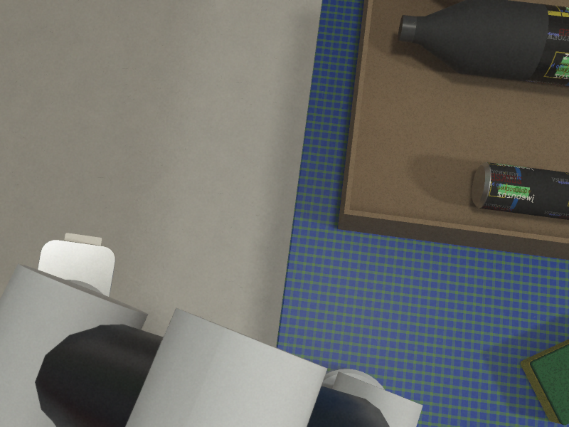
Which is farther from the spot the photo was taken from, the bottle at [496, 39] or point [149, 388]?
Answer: bottle at [496, 39]
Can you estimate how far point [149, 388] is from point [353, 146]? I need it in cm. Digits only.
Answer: 41.6
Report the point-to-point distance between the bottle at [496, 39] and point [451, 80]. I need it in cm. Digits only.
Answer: 8.6
